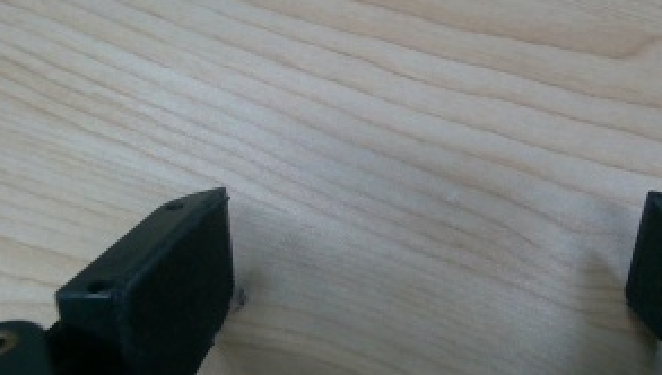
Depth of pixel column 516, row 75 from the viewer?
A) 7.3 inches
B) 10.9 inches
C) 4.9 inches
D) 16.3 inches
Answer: C
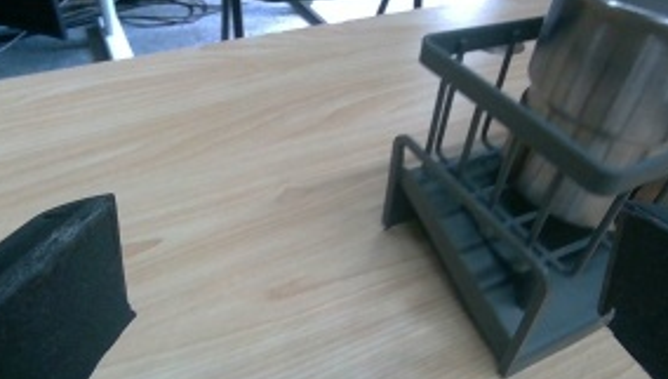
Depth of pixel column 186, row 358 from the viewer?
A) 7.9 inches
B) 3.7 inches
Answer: A
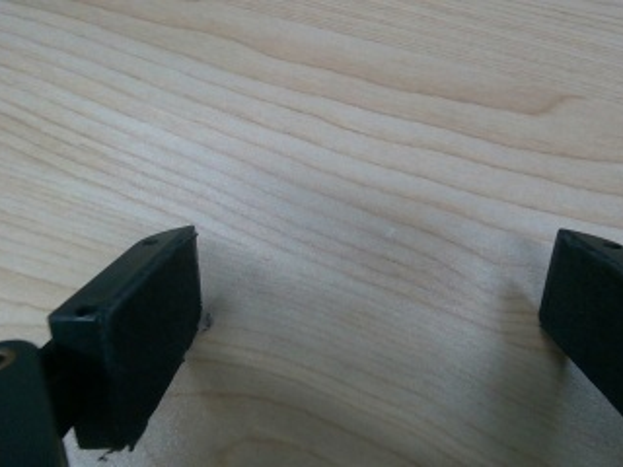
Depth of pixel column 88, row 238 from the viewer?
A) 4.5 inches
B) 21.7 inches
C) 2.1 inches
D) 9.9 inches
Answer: A
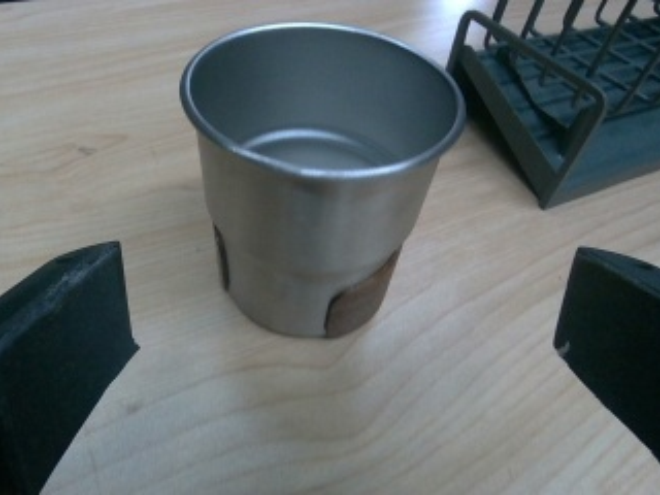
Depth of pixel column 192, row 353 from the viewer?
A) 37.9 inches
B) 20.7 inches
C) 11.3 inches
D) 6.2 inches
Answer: D
